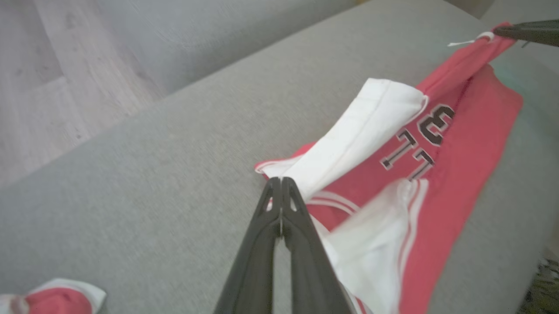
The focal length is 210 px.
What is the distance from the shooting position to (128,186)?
0.762 feet

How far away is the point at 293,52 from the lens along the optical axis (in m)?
0.35

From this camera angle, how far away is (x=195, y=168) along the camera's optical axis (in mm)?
242

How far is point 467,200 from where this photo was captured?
0.24 meters

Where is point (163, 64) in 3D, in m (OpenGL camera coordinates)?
(-0.242, 0.214, -0.441)

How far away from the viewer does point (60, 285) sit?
6.90 inches

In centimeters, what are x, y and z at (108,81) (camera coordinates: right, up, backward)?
(-64.1, 32.0, -77.8)

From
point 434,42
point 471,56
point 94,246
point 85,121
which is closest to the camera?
point 94,246

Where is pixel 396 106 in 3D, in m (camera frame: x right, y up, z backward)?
(0.086, 0.044, -0.155)

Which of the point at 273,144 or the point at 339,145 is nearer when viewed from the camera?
the point at 339,145

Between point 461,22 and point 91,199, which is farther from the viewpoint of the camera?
point 461,22

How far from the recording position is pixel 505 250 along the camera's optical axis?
0.23 meters

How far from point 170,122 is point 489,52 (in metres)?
0.43

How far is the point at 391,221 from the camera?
8.22 inches

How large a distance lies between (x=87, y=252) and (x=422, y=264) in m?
0.33

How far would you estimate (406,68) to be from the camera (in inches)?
13.06

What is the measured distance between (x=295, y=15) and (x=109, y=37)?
89.4cm

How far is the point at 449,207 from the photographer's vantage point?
23.3 centimetres

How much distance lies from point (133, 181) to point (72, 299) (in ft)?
0.38

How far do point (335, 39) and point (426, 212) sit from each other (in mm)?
314

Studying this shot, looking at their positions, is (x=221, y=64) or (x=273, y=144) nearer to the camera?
(x=273, y=144)

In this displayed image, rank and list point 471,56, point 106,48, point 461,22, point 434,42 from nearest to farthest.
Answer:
point 471,56 < point 434,42 < point 461,22 < point 106,48

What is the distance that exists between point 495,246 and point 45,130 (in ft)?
3.74
